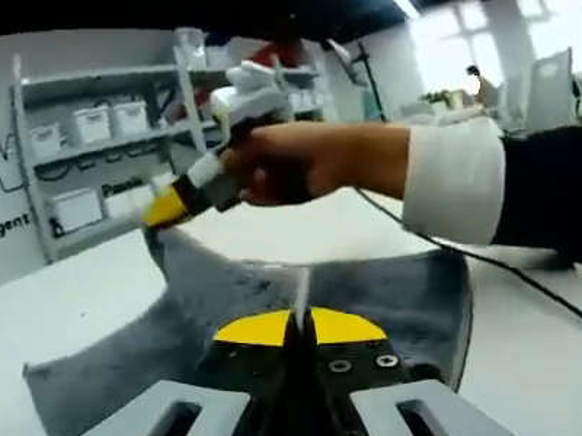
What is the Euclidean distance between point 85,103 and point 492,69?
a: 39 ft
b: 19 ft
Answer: b
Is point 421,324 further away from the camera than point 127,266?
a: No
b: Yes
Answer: a
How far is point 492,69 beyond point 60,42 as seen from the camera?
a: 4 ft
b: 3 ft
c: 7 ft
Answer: c
